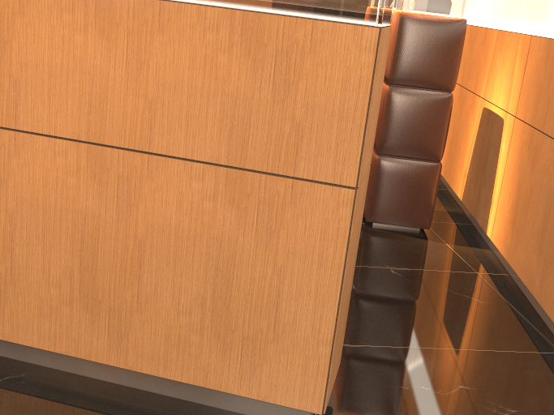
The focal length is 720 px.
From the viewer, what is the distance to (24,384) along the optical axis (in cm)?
271

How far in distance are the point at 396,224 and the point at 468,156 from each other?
100 centimetres

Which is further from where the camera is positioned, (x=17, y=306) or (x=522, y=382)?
(x=522, y=382)

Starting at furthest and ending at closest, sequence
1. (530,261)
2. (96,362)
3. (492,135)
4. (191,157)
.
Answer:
(492,135) → (530,261) → (96,362) → (191,157)

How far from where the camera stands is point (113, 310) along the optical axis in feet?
8.67

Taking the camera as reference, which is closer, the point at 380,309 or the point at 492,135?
the point at 380,309

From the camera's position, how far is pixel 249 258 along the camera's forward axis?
2.47 m

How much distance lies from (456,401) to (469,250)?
2.03 metres

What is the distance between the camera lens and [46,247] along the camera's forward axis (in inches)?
104

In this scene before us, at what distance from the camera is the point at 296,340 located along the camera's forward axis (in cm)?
251

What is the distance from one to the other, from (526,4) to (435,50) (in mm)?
637

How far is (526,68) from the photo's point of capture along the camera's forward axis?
4.45 meters

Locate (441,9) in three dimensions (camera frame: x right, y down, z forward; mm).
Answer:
(1083, -1304, 4675)

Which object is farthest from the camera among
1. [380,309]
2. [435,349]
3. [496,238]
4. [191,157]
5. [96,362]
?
[496,238]

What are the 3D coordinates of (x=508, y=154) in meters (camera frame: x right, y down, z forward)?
(1.49, -0.34, 4.63)

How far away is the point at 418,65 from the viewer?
15.6 ft

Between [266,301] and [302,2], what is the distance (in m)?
1.01

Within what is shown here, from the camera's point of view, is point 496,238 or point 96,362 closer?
point 96,362

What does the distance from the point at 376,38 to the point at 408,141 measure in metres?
2.77

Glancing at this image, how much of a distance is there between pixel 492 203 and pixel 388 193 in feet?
2.30

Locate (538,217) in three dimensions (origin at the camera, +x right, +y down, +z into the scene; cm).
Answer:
(143, 5, 396)

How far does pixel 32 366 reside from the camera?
2829mm

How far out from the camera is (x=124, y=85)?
2409mm
